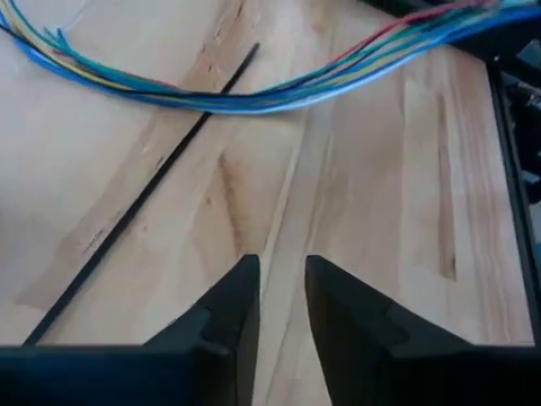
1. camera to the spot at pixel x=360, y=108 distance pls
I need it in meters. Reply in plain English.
Relative to the camera, the spot at pixel x=360, y=108 sits at a depth of 0.329 meters.
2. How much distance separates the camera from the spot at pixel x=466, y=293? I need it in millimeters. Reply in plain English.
The spot at pixel x=466, y=293 sits 264 millimeters from the camera.
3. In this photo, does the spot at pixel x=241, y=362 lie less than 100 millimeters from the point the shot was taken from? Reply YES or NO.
YES
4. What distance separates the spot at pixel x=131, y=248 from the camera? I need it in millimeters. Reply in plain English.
The spot at pixel x=131, y=248 sits 196 millimeters from the camera.
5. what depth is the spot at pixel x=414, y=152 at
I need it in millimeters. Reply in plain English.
From where the picture was taken, the spot at pixel x=414, y=152 is about 323 millimeters away.
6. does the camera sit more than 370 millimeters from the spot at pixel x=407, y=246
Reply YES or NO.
NO
